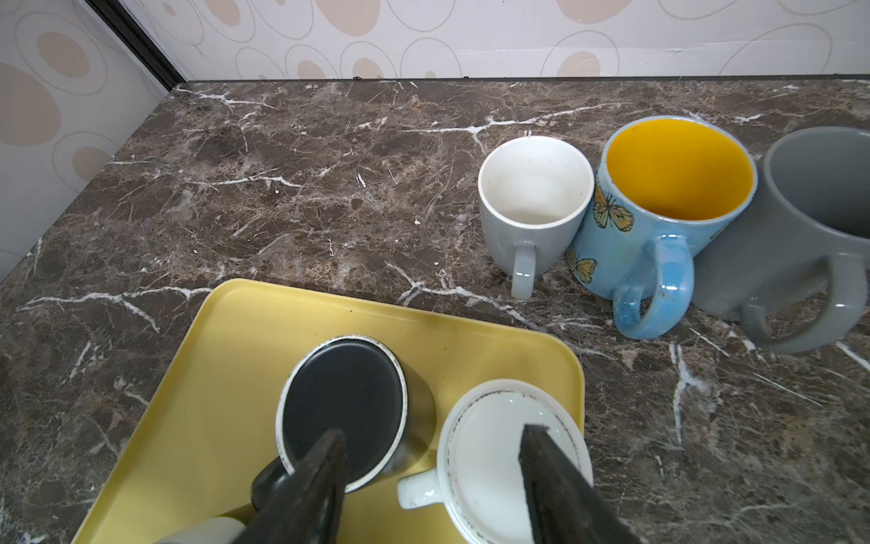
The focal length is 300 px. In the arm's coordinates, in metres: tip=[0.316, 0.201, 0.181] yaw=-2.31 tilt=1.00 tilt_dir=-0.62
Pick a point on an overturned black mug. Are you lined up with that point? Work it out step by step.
Overturned black mug: at (343, 404)
Where the gripper would land if lowered vertically: (459, 448)
Offset right in the picture ≈ -0.066 m
Offset up in the picture ≈ 0.021 m
Picture right, in the arm's axes = (cos(yaw), sin(yaw)) = (cos(-2.31), sin(-2.31)) = (-0.674, -0.739)
Picture up, in the arm's axes = (-sin(yaw), cos(yaw)) = (0.739, -0.674)
Move = offset right × picture right + offset up × picture up = -0.066 × (-0.674, -0.739) + 0.021 × (0.739, -0.674) = (0.060, 0.035) m
Goal = tip + move = (0.316, 0.201) + (0.060, 0.035) = (0.376, 0.236) m
Distance to move = √(0.060² + 0.035²) = 0.069 m
Lined up (within 0.02 m)? 0.069 ≥ 0.02, so no
